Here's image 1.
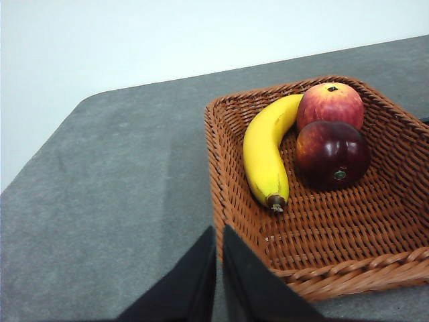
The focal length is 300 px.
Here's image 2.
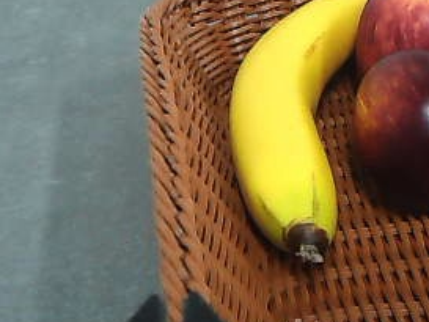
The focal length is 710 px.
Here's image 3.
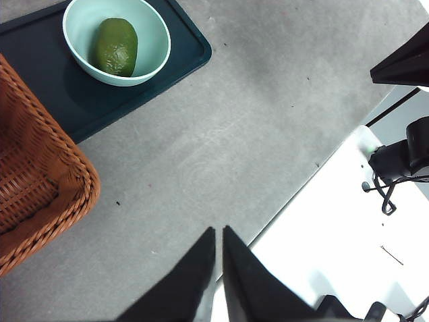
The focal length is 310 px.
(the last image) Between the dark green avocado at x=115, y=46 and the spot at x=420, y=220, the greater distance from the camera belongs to the spot at x=420, y=220.
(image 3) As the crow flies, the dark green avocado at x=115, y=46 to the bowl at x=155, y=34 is 0.059 m.
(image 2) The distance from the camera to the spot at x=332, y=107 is 0.371 m.
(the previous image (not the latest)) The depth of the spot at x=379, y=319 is 0.263 m.
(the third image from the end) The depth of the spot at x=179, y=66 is 0.692 m.
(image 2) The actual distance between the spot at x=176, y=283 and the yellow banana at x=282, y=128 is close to 0.102 m.
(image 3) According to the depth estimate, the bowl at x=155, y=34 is 0.404 m from the camera.
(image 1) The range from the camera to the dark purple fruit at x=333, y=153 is 0.268 m.
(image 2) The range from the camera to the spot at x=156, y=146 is 0.275 m.
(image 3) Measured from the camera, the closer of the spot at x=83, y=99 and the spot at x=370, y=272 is the spot at x=83, y=99.
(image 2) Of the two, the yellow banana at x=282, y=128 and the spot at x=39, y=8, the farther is the spot at x=39, y=8.
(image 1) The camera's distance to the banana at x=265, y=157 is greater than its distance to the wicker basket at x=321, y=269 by 0.117 m.
